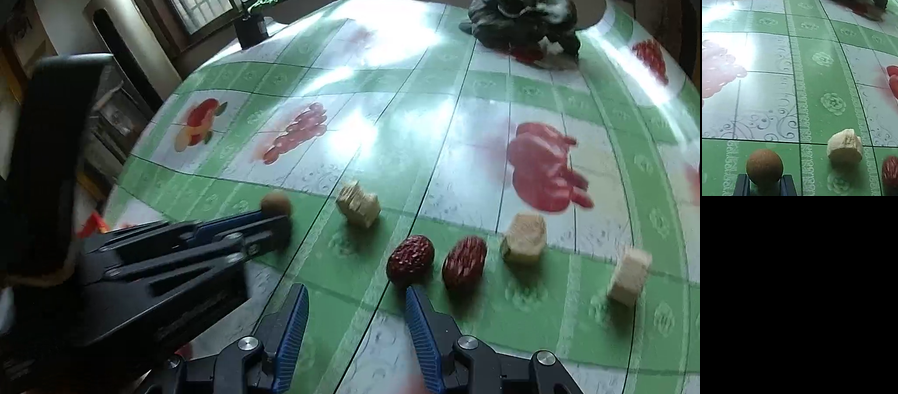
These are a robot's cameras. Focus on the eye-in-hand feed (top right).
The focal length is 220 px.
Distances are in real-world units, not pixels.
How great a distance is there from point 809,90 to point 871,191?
98 mm

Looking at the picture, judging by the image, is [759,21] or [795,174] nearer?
[795,174]

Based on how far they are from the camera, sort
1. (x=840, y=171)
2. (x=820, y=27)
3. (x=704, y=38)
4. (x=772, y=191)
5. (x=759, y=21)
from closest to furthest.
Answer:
(x=772, y=191) < (x=840, y=171) < (x=704, y=38) < (x=759, y=21) < (x=820, y=27)

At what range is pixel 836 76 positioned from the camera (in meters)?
0.210

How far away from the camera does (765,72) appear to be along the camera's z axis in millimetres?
191

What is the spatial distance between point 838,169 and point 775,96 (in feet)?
0.251

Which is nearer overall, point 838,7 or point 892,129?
point 892,129

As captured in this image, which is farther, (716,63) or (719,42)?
(719,42)

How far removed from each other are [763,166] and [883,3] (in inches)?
16.53

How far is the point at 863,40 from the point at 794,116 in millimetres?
173

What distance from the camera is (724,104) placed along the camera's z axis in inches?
6.26

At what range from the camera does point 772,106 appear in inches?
6.59

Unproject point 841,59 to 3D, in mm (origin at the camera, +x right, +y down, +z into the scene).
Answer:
(46, -42, 232)

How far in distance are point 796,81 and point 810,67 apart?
0.088ft

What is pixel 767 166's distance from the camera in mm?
113

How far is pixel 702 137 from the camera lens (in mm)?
136

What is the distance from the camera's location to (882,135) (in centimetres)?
17.6

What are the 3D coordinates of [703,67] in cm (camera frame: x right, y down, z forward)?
(-8.7, -3.0, 18.1)

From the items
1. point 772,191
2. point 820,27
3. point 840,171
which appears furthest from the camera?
point 820,27

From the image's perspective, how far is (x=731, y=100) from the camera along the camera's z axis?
163 mm

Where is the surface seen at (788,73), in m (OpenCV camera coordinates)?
(-0.010, -0.022, 0.197)

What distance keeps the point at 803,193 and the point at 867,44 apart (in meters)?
0.216

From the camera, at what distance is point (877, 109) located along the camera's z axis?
0.195 m
